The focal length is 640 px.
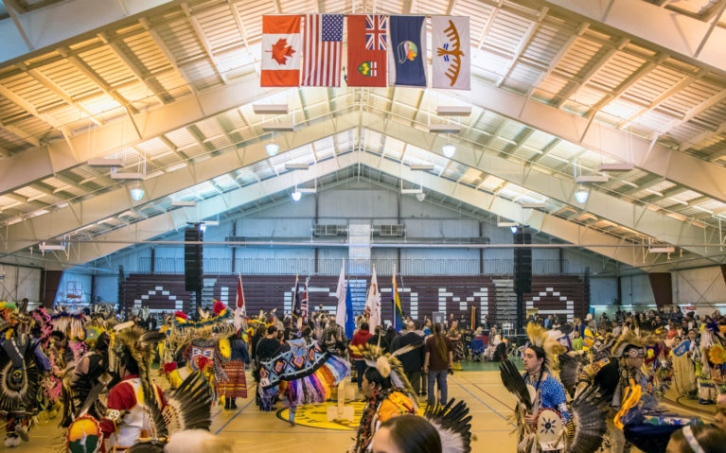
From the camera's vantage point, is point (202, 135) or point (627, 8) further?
point (202, 135)

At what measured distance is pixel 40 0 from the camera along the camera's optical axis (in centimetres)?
900

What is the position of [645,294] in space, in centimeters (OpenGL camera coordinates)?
(1156, -279, -2625)

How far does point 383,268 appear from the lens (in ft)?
91.8

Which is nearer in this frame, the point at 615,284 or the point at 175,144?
the point at 175,144

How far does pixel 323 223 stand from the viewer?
28.2 metres

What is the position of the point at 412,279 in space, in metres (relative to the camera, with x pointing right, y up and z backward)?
(2.09, -2.25, -27.25)

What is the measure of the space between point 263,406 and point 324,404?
1061mm

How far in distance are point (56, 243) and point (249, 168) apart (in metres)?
7.15

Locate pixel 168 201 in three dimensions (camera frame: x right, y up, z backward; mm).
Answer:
(-7173, 905, -23562)

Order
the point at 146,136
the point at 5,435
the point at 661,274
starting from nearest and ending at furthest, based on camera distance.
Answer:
the point at 5,435 → the point at 146,136 → the point at 661,274

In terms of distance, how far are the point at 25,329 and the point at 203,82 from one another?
23.8ft

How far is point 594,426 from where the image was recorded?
13.5 ft

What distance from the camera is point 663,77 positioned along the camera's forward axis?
37.0 feet

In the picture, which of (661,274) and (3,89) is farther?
(661,274)

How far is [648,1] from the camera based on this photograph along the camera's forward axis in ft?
31.2

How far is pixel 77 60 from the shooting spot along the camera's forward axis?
10797mm

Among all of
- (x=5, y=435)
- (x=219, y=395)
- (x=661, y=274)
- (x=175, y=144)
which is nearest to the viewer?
(x=5, y=435)

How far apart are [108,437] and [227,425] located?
5.45 metres

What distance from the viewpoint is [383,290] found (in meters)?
27.0

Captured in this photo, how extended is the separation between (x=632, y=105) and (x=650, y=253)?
1338cm

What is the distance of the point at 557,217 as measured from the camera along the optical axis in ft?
81.5

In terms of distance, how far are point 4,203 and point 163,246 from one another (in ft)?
35.6
